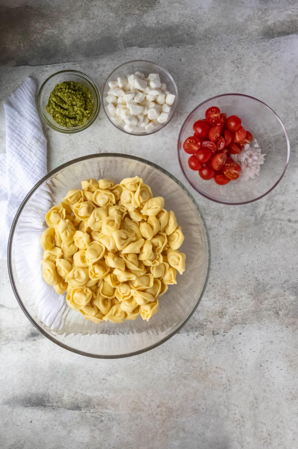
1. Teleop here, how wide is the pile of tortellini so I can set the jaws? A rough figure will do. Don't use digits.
Eighteen centimetres.
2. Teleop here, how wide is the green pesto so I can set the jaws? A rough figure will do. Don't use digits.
Seven centimetres.
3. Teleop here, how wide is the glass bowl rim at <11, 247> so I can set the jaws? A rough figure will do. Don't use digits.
Twenty-seven centimetres.
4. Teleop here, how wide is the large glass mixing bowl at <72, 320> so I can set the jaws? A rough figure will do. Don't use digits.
Twenty-seven centimetres.
